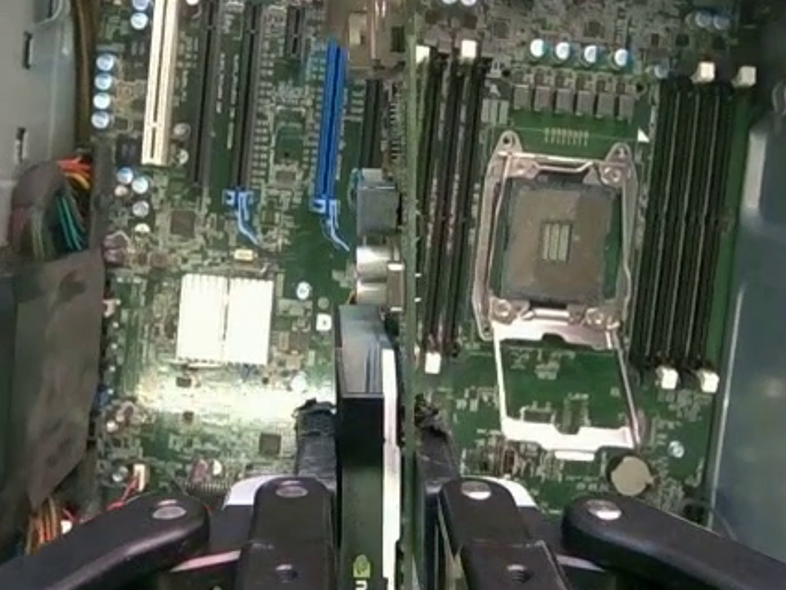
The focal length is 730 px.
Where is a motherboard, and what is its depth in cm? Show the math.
Pixel: (576, 80)
Edges: (105, 194), (735, 212)
Apparent size = sqrt((735 - 105)**2 + (212 - 194)**2) = 630 px
Real size ~ 30.9 cm
Distance from the camera = focal length * real size / apparent size = 730 * 30.9 / 630 = 35.8 cm
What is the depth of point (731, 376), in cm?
35.6
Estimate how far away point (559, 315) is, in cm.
35.3
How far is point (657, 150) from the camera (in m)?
0.36
